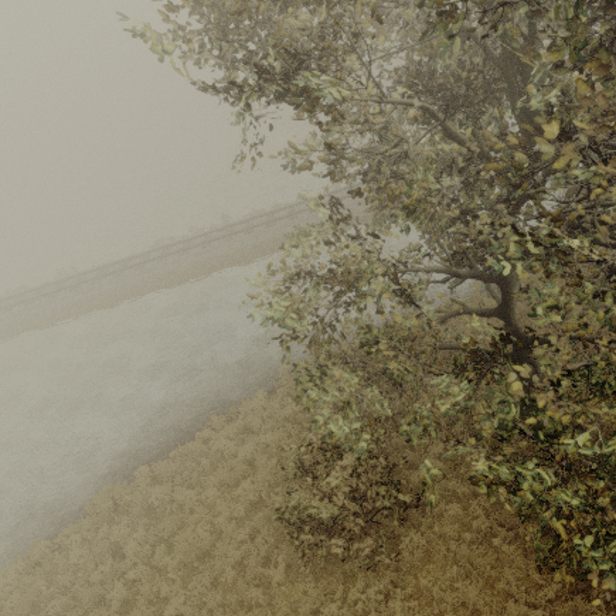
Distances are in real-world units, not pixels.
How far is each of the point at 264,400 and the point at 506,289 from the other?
938cm

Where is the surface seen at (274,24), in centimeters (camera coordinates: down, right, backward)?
(-486, -55, -782)

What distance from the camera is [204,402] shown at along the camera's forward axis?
57.0 ft

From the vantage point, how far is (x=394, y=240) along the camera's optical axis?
23.9m

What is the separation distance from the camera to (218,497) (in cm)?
1339

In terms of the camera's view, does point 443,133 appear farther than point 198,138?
No

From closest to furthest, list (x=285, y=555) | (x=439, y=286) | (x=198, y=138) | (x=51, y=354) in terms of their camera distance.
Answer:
(x=285, y=555) → (x=439, y=286) → (x=51, y=354) → (x=198, y=138)

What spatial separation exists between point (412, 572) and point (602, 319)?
7.31m

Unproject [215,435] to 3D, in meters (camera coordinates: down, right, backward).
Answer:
(4.16, -2.94, -15.14)

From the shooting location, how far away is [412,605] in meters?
9.07

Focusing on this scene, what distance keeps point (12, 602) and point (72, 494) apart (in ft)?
10.7

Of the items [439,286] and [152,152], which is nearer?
[439,286]

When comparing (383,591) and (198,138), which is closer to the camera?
(383,591)

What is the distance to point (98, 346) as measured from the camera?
24136mm

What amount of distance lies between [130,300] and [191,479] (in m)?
16.1

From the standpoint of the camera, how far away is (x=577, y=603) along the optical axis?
317 inches

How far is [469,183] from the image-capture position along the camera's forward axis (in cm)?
845

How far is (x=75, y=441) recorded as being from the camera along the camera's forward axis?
1811 cm

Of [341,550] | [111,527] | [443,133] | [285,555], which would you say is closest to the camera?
[443,133]

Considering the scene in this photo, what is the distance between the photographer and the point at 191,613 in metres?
10.7

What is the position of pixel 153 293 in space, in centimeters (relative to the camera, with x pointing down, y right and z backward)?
(-83, -886, -2727)
